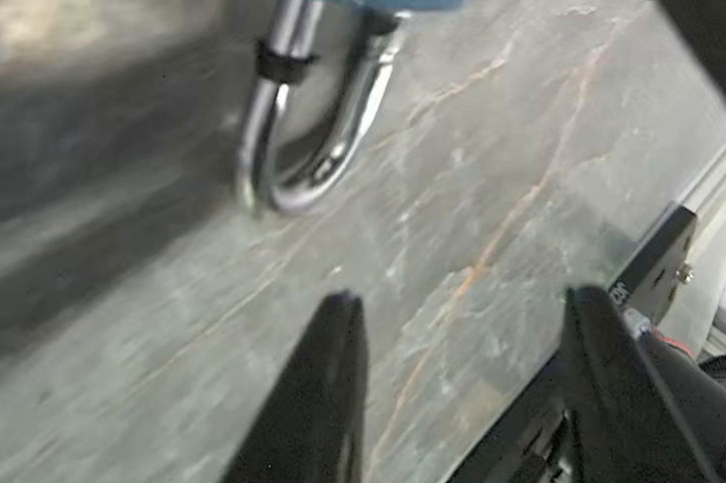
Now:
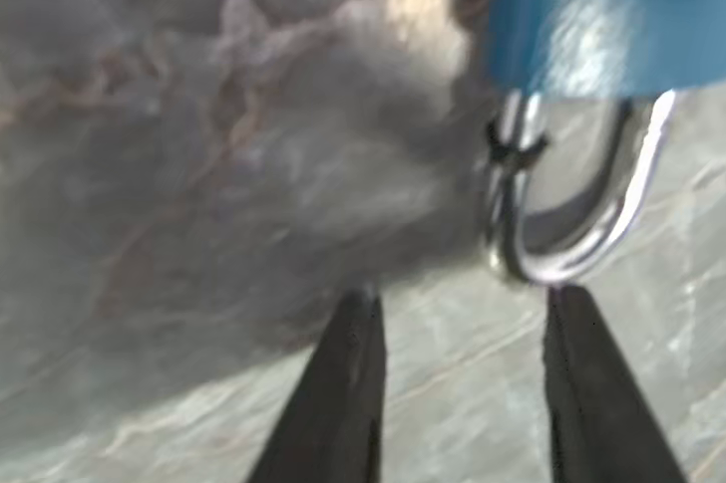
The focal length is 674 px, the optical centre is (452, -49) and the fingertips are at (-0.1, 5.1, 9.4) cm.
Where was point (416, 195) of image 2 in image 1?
[164, 160]
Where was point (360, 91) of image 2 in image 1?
[112, 51]
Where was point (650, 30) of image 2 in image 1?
out of view
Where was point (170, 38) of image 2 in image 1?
out of view
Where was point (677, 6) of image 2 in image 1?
out of view
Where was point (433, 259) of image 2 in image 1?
[179, 225]
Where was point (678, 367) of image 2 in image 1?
[393, 293]
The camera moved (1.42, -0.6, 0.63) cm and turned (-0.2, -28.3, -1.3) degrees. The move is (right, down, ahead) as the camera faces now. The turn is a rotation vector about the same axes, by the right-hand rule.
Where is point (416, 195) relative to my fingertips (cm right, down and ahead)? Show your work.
In image 1: (164, 160)
Lens distortion: small
With the camera's turn undone = (164, 160) rotated by (0.2, 28.3, 1.3) degrees = (509, 139)
Shift in x = 509 - 416 = 93 px
Pixels from centre = 509 - 452 = 57 px
Depth = (focal length * move right - pixels from centre * move ahead) / shift = (674 * 1.42 - 57 * 0.63) / 93 = (957.08 - 35.91) / 93 = 921.17 / 93 = 9.9 cm
Right of the camera ≈ -0.5 cm
Down from the camera ≈ 3.4 cm
Offset = (right, down, depth) - fingertips = (-0.5, 3.4, 9.9) - (-0.1, 5.1, 9.4) = (-0.4, -1.7, 0.5) cm
Between the fingers? maybe
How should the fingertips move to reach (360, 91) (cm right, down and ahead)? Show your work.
In image 1: (112, 51)
Lens distortion: small
With the camera's turn undone = (112, 51) rotated by (0.2, 28.3, 1.3) degrees = (468, 35)
Shift in x = 468 - 360 = 108 px
Pixels from centre = 468 - 452 = 16 px
Depth = (focal length * move right - pixels from centre * move ahead) / shift = (674 * 1.42 - 16 * 0.63) / 108 = (957.08 - 10.08) / 108 = 947 / 108 = 8.8 cm
Right of the camera = (x - centre x) * depth / focal length = (360 - 452) * 8.8 / 674 = -1.2 cm
Down from the camera = (y - centre y) * depth / focal length = (91 - (-49)) * 8.8 / 674 = 1.8 cm
Offset = (right, down, depth) - fingertips = (-1.2, 1.8, 8.8) - (-0.1, 5.1, 9.4) = (-1.1, -3.3, -0.6) cm
Between the fingers? no
